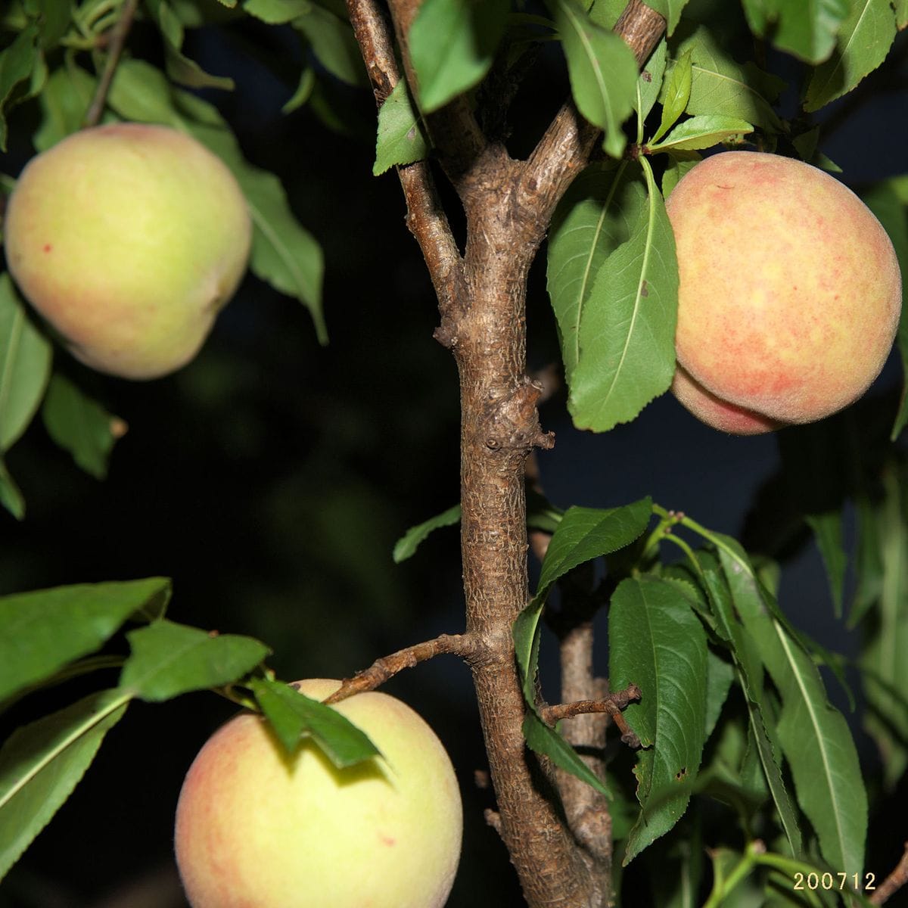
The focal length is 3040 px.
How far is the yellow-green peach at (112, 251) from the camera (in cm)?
81.1
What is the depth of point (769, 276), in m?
0.71
